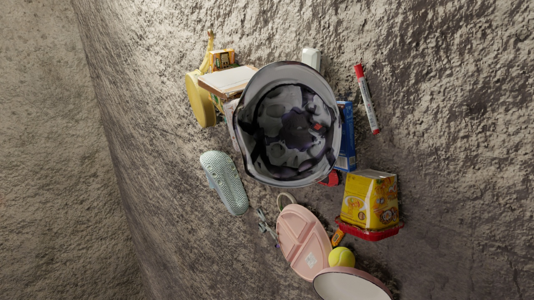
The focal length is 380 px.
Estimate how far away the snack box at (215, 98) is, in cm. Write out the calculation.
Opposite edges: (240, 65), (215, 108)
Physical size ≈ 14.4 cm
Size in pixels = √((240 - 215)² + (108 - 65)²) = 50 px
Depth = focal length · physical size / size in pixels = 380 · 14.4 / 50 = 109.4 cm
